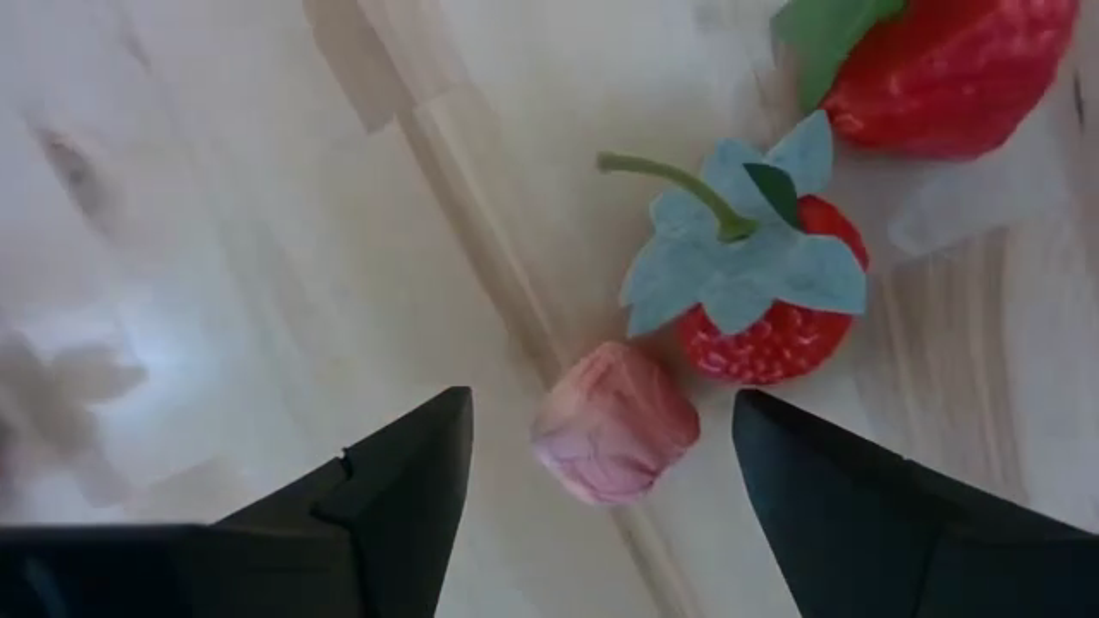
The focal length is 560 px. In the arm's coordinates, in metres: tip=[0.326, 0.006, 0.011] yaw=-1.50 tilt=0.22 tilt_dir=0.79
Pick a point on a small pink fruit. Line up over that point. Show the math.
Small pink fruit: pixel (613, 445)
Spot straight below the gripper: (605, 412)
Offset right in the picture ≈ 0.002 m
Offset up in the picture ≈ -0.001 m
Picture right, in the arm's axes = (cos(yaw), sin(yaw)) = (cos(-1.50), sin(-1.50)) = (0.071, -0.997)
Picture up, in the arm's axes = (-sin(yaw), cos(yaw)) = (0.997, 0.071)
Move = offset right * picture right + offset up * picture up = 0.002 * (0.071, -0.997) + (-0.001) * (0.997, 0.071) = (-0.001, -0.002) m
New position = tip + move = (0.326, 0.006) + (-0.001, -0.002) = (0.325, 0.004) m
Distance to move = sqrt((-0.001)^2 + (-0.002)^2) = 0.002 m
Lined up already (within 0.02 m)? 0.002 < 0.02, so yes
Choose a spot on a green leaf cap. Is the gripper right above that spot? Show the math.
Green leaf cap: pixel (735, 272)
Spot straight below the gripper: (605, 412)
Offset right in the picture ≈ 0.019 m
Offset up in the picture ≈ 0.031 m
Picture right, in the arm's axes = (cos(yaw), sin(yaw)) = (cos(-1.50), sin(-1.50)) = (0.071, -0.997)
Picture up, in the arm's axes = (-sin(yaw), cos(yaw)) = (0.997, 0.071)
Move = offset right * picture right + offset up * picture up = 0.019 * (0.071, -0.997) + 0.031 * (0.997, 0.071) = (0.032, -0.017) m
New position = tip + move = (0.326, 0.006) + (0.032, -0.017) = (0.358, -0.011) m
Distance to move = sqrt(0.032^2 + (-0.017)^2) = 0.036 m
Lined up (within 0.02 m)? 0.036 >= 0.02, so no
